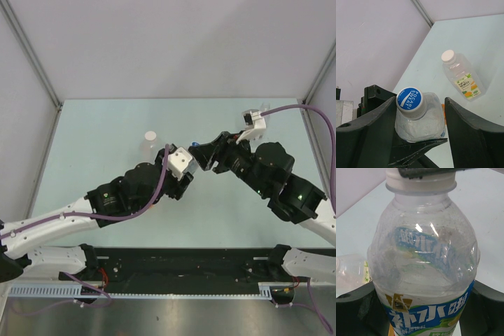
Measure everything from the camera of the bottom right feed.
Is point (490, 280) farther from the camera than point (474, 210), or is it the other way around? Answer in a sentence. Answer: Point (474, 210) sits farther back.
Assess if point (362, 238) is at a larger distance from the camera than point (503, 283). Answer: Yes
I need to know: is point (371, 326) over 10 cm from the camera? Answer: No
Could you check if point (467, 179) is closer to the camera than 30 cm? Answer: No
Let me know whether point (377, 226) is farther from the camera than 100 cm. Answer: No
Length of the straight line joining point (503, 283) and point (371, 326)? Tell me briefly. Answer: Roughly 40.4 cm in a straight line.
